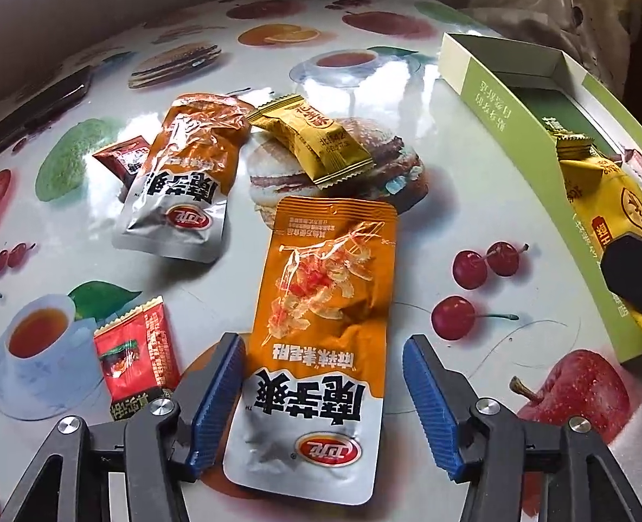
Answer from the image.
Give me the range from the camera to the point at (284, 1).
0.338 m.
The point at (370, 312) or the point at (406, 116): which one is nearer the camera?
The point at (370, 312).
Any idea how far the point at (370, 312) is from the point at (535, 9)?
0.730 m.
between the point at (399, 86) and the point at (288, 394) which is further from camera
The point at (399, 86).
So how far away from us is the point at (535, 9) in this picture?
0.420 m.
Find the depth of the point at (367, 365).
0.116 m.
